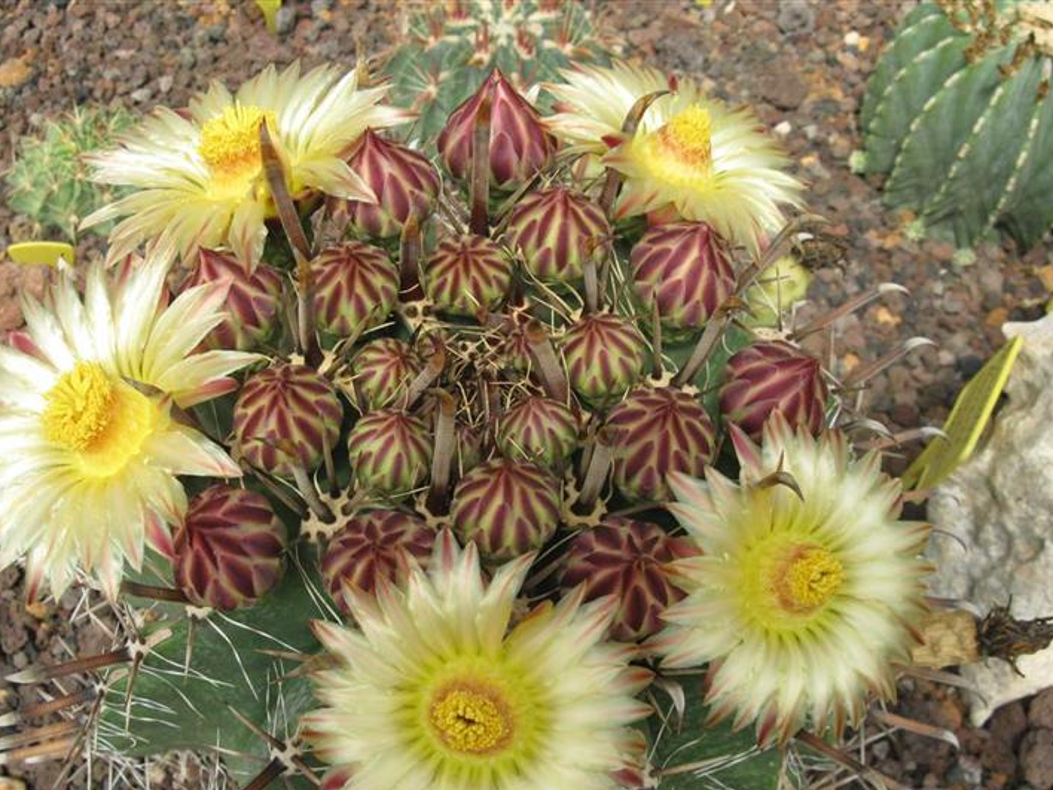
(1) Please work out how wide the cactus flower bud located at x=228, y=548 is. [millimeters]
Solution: Something like 23 mm.
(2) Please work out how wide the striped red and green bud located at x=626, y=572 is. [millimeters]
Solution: Something like 23 mm.
